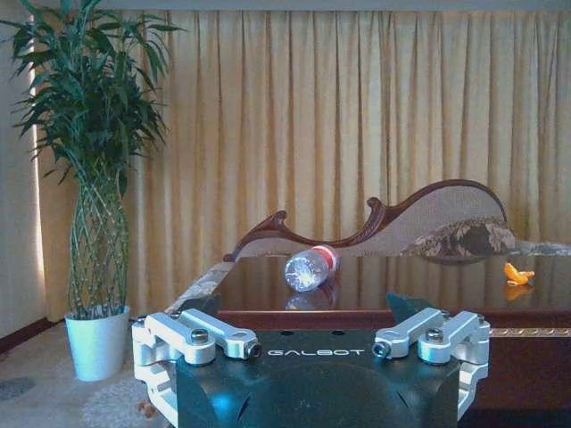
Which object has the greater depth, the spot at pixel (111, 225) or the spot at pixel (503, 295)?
spot at pixel (111, 225)

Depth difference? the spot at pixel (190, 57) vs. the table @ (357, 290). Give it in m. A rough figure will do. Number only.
2.0

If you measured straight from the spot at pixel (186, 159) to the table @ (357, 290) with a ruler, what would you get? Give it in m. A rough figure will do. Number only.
2.2

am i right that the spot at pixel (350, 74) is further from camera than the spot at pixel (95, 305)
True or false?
True.

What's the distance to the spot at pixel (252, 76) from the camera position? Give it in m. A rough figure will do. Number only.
2.6

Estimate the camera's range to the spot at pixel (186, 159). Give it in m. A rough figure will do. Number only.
2.6

